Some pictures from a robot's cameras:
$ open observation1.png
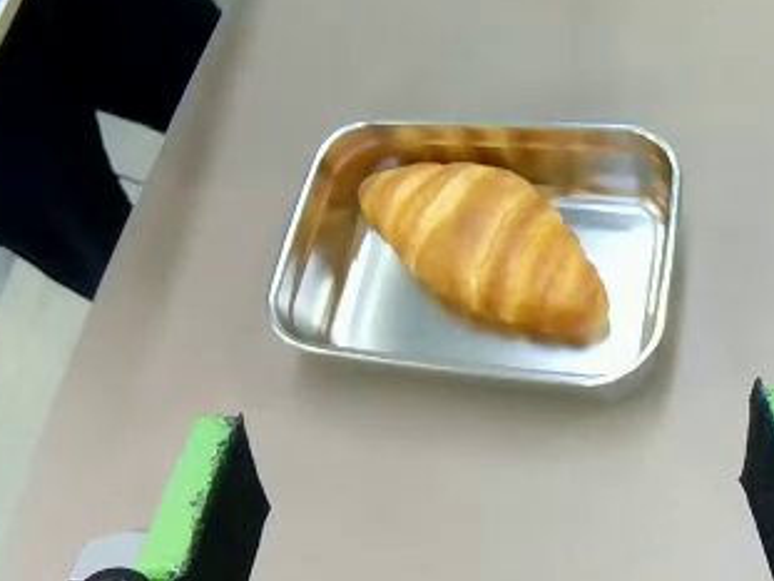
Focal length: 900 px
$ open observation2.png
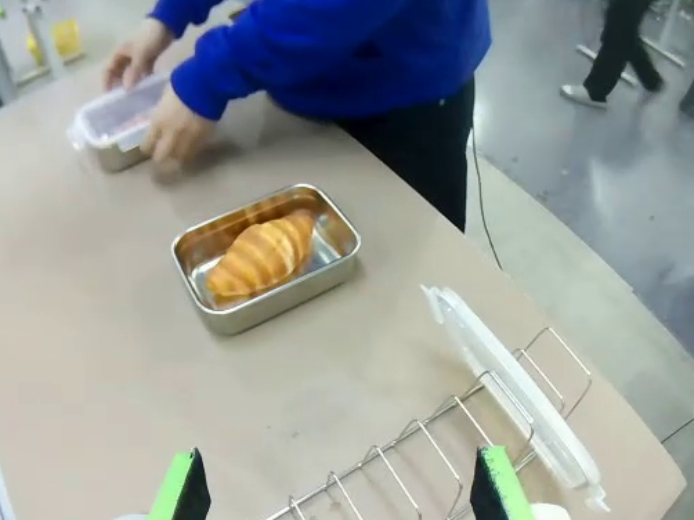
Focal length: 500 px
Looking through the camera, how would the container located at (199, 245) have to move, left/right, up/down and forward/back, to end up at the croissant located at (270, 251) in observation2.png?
right: 8.1 cm, down: 0.9 cm, back: 1.4 cm
